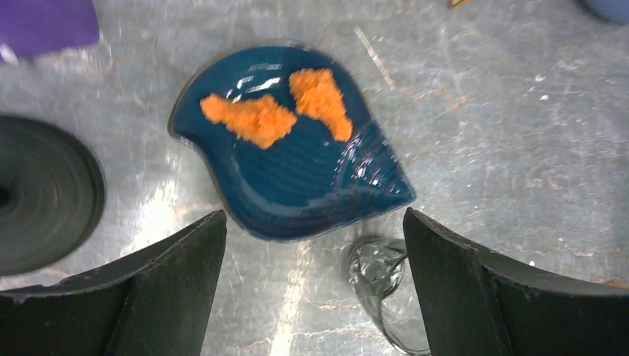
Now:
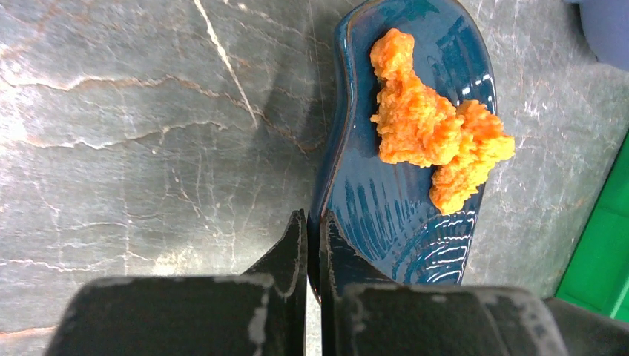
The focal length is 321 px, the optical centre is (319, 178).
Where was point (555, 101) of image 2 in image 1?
[589, 57]
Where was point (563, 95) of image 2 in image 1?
[595, 52]
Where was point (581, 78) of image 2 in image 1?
[609, 39]
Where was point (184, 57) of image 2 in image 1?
[362, 62]
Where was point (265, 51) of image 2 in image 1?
[392, 55]
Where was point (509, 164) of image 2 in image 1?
[560, 105]
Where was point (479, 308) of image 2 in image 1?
on the gripper
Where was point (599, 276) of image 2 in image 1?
out of view
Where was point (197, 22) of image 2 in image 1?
[366, 48]
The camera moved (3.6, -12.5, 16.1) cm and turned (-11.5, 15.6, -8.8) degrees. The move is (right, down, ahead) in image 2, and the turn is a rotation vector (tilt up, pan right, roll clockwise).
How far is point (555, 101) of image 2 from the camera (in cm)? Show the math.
Match in image 1: (589, 57)
Lens distortion: small
Corrected for the turn = (589, 57) rotated by (11.5, -15.6, 8.8) degrees = (497, 40)
Parallax in y = 40 − 101 = -61 px
Pixels from centre = 40 − 178 = -138 px
Depth = (focal length × move down − pixels from centre × move ahead) ÷ parallax = (321 × (-12.5) − (-138) × 16.1) ÷ (-61) = (-4012.5 − (-2221.8)) ÷ (-61) = -1790.7 ÷ (-61) = 29.4 cm
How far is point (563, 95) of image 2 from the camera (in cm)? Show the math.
Match in image 1: (595, 52)
Lens distortion: small
Corrected for the turn = (595, 52) rotated by (11.5, -15.6, 8.8) degrees = (502, 37)
Parallax in x = 502 − 563 = -61 px
Pixels from centre = 502 − 319 = 183 px
Depth = (focal length × move right − pixels from centre × move ahead) ÷ parallax = (321 × 3.6 − 183 × 16.1) ÷ (-61) = (1155.6 − 2946.3) ÷ (-61) = -1790.7 ÷ (-61) = 29.4 cm
